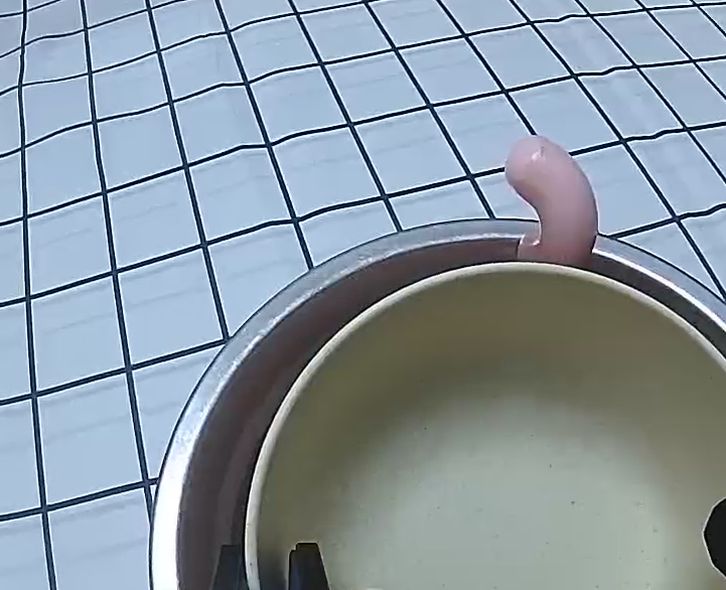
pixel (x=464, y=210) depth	30.8cm
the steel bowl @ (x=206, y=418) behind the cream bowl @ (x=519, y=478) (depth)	2.8cm
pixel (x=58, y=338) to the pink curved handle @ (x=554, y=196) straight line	19.6cm
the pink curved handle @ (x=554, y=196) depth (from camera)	18.6cm
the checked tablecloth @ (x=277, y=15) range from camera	39.1cm
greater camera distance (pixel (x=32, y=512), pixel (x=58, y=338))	pixel (x=58, y=338)
